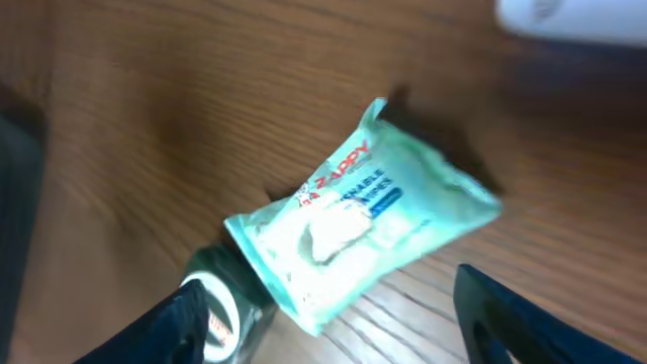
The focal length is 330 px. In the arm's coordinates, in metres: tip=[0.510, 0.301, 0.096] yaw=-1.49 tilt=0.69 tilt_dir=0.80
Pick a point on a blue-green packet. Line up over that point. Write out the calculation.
Blue-green packet: at (385, 203)
Where the gripper would land: (386, 266)
Gap right in the image: about 0.002 m
Gap up in the image: about 0.029 m
Image right, in the arm's axes = (cos(yaw), sin(yaw)) = (cos(-1.49), sin(-1.49)) = (0.081, -0.997)
Image up, in the arm's axes = (-sin(yaw), cos(yaw)) = (0.997, 0.081)
Move = gap right * image right + gap up * image up = 0.002 * (0.081, -0.997) + 0.029 * (0.997, 0.081) = (0.029, 0.000) m
New position = tip + move = (0.510, 0.301) + (0.029, 0.000) = (0.539, 0.301) m
Distance to move = sqrt(0.029^2 + 0.000^2) = 0.029 m
Lined up before the move (within 0.02 m)? 0.029 >= 0.02, so no
